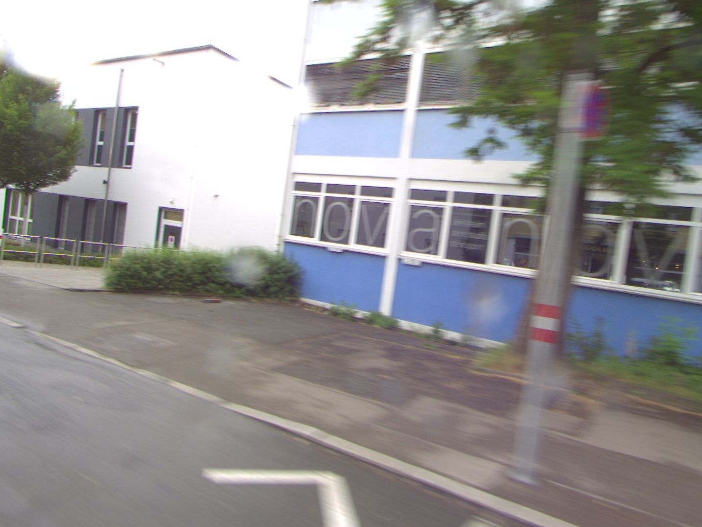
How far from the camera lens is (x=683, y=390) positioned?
20.7 ft

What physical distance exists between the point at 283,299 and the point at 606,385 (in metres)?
9.54

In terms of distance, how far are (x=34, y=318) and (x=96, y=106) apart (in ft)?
64.9

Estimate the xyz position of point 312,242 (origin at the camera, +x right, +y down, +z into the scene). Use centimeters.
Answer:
(-111, -59, 1463)

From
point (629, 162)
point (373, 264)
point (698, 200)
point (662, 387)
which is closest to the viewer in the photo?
point (629, 162)

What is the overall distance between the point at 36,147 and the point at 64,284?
29.6 ft

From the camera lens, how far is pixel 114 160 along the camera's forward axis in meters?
23.2

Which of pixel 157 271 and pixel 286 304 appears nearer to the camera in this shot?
pixel 157 271

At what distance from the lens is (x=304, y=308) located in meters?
13.6

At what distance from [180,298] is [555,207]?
27.4ft

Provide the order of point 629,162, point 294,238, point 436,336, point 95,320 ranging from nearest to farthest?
point 629,162
point 95,320
point 436,336
point 294,238

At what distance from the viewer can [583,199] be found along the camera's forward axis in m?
6.18

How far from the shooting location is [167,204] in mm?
20833

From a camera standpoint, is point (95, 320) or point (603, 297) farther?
point (603, 297)

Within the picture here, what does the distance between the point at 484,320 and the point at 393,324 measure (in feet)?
7.62

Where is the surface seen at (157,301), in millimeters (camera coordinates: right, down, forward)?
(-3993, 764, 10485)

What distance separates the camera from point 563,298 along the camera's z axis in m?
6.30

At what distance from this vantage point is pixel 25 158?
18123 mm

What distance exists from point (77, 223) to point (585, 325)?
2375 cm

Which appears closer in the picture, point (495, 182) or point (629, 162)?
point (629, 162)

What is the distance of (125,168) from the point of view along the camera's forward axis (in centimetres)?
2318

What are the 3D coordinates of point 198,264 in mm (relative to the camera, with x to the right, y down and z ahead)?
(-3788, 27, 12525)

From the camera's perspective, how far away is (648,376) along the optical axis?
7.30m
